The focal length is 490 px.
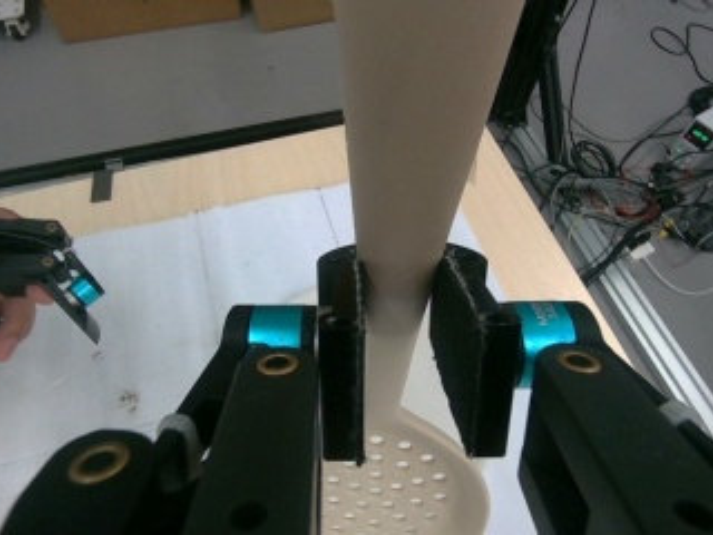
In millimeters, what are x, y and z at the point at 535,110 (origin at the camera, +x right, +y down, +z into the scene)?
(535, -470, 1454)

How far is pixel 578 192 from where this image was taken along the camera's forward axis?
133.3 cm

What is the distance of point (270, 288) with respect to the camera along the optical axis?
444 millimetres

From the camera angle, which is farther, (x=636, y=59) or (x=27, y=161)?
(x=636, y=59)

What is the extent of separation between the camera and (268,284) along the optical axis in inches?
17.54

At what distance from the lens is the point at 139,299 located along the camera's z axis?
434 millimetres

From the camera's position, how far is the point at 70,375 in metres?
0.397

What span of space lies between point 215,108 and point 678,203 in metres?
1.348

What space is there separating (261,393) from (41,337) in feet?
1.445

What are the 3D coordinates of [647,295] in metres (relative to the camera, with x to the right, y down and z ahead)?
(0.716, 0.069, 1.202)

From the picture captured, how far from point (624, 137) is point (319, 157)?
1289mm

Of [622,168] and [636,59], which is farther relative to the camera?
[636,59]

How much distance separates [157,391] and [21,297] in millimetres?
137

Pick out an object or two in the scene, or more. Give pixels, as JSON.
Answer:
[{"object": "spoon handle", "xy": [420, 134]}, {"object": "perforated bowl", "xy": [399, 491]}]

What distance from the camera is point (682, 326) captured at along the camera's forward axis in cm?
116.5

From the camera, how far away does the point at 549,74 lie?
1.257m

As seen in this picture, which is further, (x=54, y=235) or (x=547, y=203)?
(x=547, y=203)

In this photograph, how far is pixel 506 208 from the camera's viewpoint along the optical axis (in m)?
0.512
